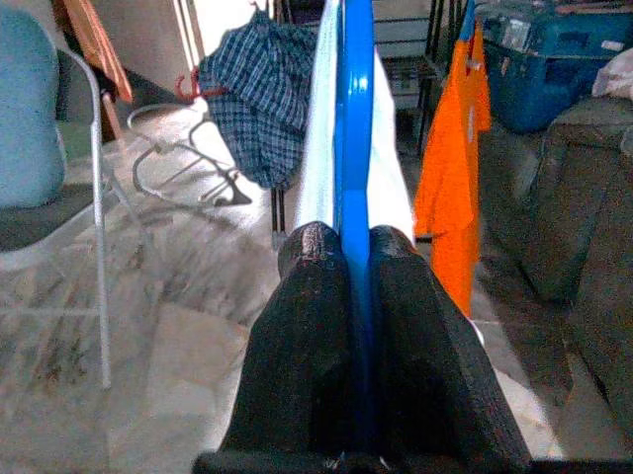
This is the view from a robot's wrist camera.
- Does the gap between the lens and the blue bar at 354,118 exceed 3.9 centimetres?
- yes
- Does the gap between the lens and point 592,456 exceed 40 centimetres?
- yes
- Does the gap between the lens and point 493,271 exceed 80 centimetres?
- yes
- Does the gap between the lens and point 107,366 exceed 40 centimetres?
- yes
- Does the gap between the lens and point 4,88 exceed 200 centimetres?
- no
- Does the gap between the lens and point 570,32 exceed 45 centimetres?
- yes
